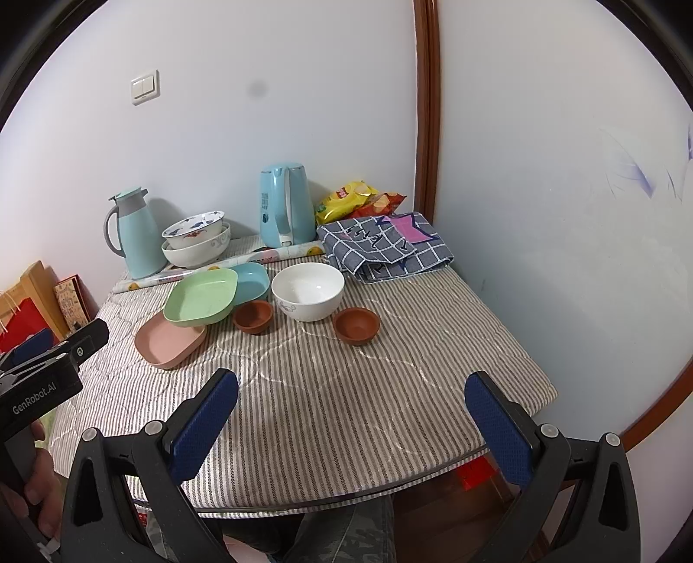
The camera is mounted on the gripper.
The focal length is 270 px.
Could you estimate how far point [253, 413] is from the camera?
12.2 in
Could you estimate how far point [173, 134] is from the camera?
20.1 in
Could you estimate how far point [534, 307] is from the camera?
18.8 in
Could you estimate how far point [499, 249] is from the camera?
22.1 in
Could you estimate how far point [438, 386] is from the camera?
13.6 in
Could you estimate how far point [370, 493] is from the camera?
9.8 in
